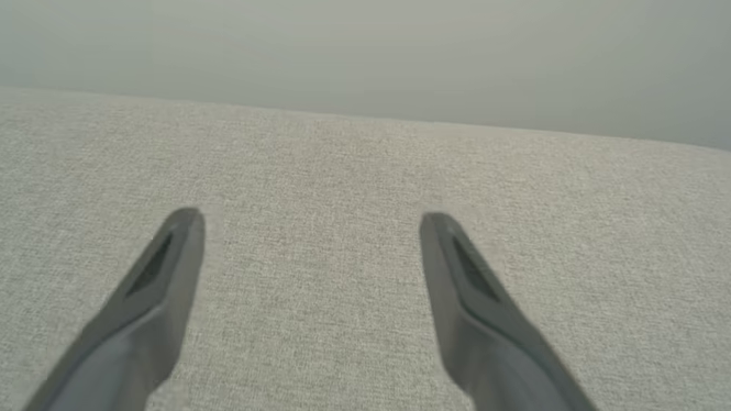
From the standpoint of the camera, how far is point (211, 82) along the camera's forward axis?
66.9 centimetres

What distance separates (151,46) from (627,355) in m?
0.60

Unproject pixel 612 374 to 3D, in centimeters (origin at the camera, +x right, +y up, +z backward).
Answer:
(11.3, -7.8, -26.9)

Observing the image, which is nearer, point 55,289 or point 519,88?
point 55,289

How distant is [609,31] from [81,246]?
562mm

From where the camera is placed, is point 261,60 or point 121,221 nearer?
point 121,221

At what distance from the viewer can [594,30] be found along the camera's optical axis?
1.962 ft

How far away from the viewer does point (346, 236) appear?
318 mm

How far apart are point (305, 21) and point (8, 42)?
16.12 inches

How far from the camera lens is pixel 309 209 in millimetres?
334

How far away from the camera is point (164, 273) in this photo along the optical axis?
0.279 ft

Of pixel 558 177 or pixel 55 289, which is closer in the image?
pixel 55 289

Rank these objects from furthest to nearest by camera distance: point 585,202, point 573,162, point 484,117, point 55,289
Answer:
1. point 484,117
2. point 573,162
3. point 585,202
4. point 55,289

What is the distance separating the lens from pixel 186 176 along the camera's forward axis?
346mm

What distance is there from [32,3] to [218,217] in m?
0.52

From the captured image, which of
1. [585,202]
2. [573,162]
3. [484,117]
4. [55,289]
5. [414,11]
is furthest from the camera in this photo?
[484,117]

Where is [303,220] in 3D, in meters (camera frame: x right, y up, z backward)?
(-0.037, -0.009, -0.324)

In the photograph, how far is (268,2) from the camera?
1.963 ft

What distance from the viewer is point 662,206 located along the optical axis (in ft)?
1.26

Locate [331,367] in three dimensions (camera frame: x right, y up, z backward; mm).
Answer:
(-16, -73, -249)

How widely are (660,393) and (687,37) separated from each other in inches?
18.52

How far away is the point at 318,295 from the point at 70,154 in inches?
8.36

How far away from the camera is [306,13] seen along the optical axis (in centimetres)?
60.4
